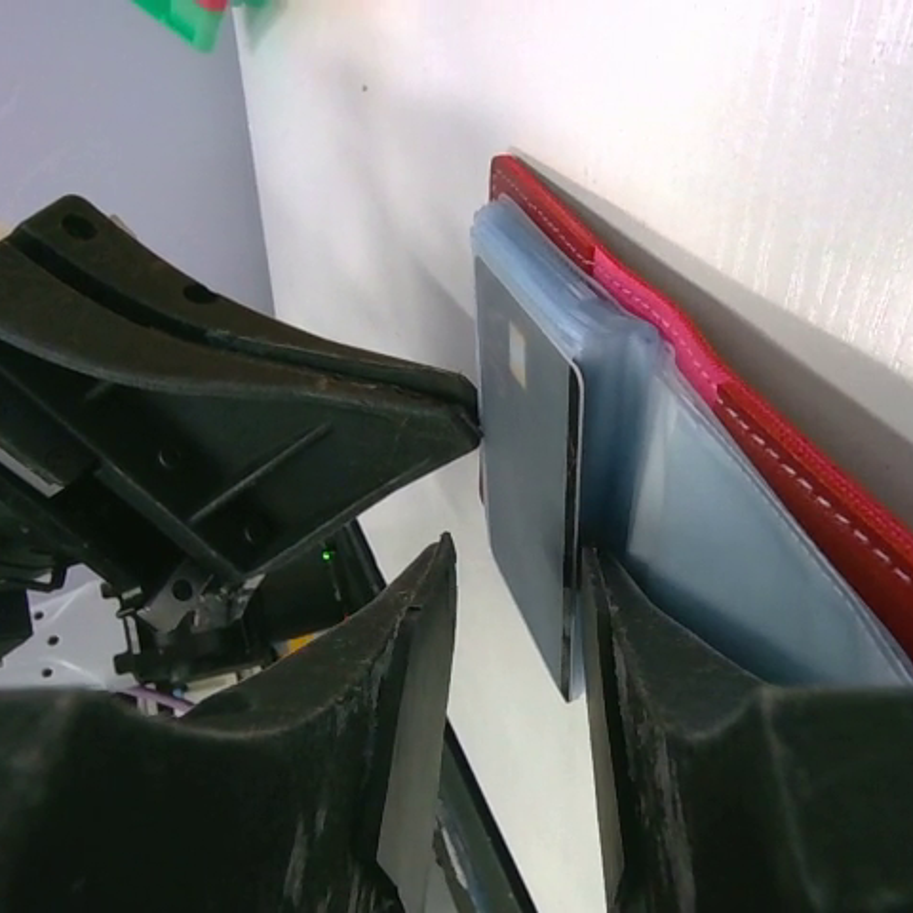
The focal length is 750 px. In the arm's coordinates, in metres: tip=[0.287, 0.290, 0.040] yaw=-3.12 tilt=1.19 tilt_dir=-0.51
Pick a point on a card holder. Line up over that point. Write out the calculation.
Card holder: at (676, 503)
Spot straight below the gripper: (556, 549)
Error right in the picture ≈ 0.029 m
Error up in the picture ≈ 0.021 m
Picture right, in the arm's axes = (cos(yaw), sin(yaw)) = (cos(-3.12), sin(-3.12)) = (-1.000, -0.022)
Picture up, in the arm's axes = (-sin(yaw), cos(yaw)) = (0.022, -1.000)
Move = error right × picture right + error up × picture up = 0.029 × (-1.000, -0.022) + 0.021 × (0.022, -1.000) = (-0.029, -0.022) m
Goal = tip + move = (0.287, 0.290) + (-0.029, -0.022) = (0.258, 0.268) m
Distance to move = √((-0.029)² + (-0.022)²) = 0.036 m
Lined up to begin with (within 0.02 m)? 0.036 ≥ 0.02, so no
